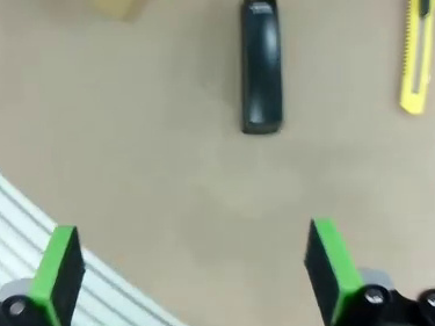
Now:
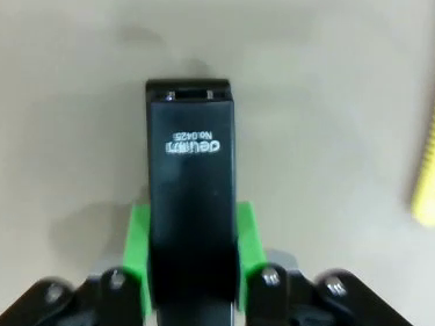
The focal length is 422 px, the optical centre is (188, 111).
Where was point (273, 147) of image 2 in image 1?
[315, 58]
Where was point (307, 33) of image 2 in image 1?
[331, 4]
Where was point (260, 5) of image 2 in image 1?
out of view
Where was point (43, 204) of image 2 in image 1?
[200, 76]
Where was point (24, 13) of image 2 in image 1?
out of view
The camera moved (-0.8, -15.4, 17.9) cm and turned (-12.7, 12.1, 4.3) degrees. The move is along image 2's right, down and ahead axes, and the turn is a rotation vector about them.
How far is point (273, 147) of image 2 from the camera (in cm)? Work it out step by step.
Same point in image 1: (315, 58)
Lens distortion: too large to triangulate
Depth ≈ 18.9 cm
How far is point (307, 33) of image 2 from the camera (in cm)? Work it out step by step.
Same point in image 1: (331, 4)
Lens distortion: too large to triangulate
Depth ≈ 17.8 cm
